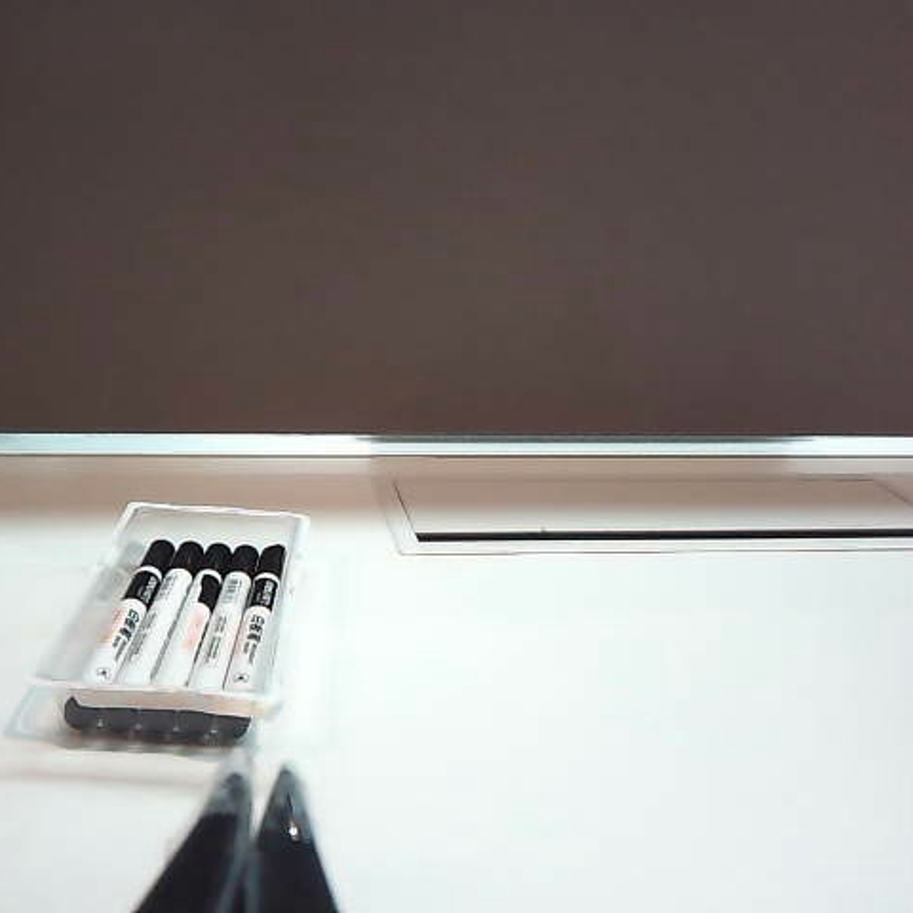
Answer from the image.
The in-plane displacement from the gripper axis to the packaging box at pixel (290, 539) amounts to 24 mm left and 201 mm down.
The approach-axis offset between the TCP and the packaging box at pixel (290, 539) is 345 mm.
